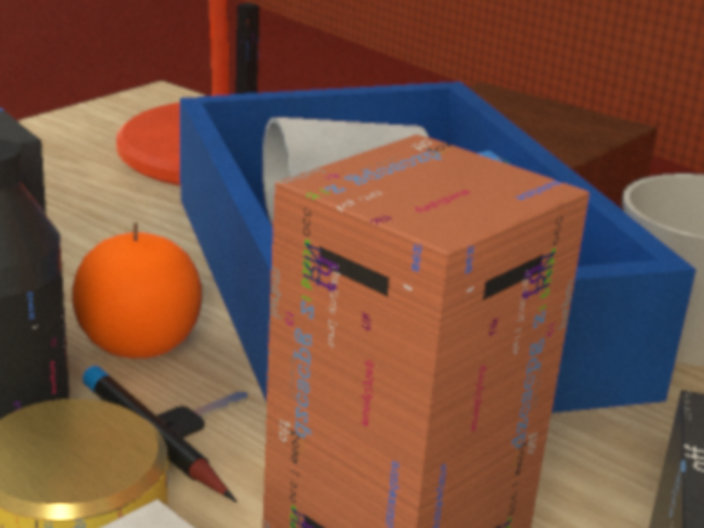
In the comparison between the marker at (176, 443) and the spot at (432, 381), the closer to the camera is the spot at (432, 381).
Between the spot at (329, 271) and the spot at (6, 307), the one that comes first in depth is the spot at (329, 271).
Looking through the camera, the spot at (505, 443) is about 16.2 inches away.
